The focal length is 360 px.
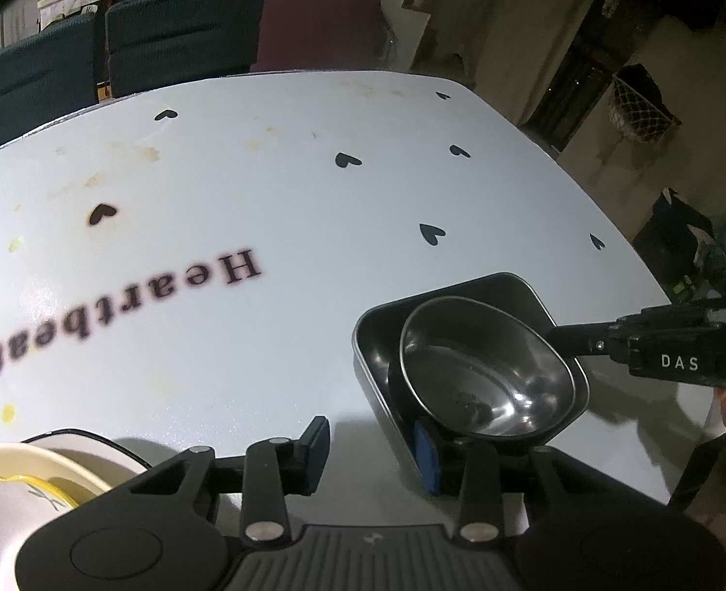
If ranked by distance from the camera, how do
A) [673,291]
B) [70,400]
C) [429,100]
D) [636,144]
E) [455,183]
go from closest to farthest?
[70,400]
[455,183]
[429,100]
[673,291]
[636,144]

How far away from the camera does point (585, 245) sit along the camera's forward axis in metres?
0.38

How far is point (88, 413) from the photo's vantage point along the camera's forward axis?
0.15 meters

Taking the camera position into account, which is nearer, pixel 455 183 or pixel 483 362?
pixel 483 362

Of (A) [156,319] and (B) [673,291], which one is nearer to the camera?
(A) [156,319]

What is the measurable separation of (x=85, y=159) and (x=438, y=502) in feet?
1.40

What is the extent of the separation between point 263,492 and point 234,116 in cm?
39.1

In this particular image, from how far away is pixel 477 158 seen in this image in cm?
42.0

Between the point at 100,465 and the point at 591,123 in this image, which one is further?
the point at 591,123

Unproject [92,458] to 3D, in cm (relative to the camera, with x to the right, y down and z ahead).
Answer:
(-11.9, 6.5, 11.3)

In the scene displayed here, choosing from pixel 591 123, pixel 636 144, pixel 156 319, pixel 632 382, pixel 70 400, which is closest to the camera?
pixel 70 400

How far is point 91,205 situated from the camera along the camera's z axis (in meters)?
0.24

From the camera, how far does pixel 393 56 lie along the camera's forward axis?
6.561ft

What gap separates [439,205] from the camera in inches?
13.20

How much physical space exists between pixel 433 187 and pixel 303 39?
161.3 centimetres

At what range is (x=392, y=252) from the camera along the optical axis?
28.1cm

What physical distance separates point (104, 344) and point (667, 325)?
35.0 centimetres

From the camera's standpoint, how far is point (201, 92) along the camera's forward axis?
376mm

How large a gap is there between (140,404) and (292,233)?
16.0 cm

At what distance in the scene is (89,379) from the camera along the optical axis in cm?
16.6

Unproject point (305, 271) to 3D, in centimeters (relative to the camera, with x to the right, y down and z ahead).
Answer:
(-4.0, -1.7, 24.9)

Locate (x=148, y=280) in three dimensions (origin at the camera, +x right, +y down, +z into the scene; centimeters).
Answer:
(-14.4, -1.4, 21.4)

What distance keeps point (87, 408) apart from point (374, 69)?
231.5cm
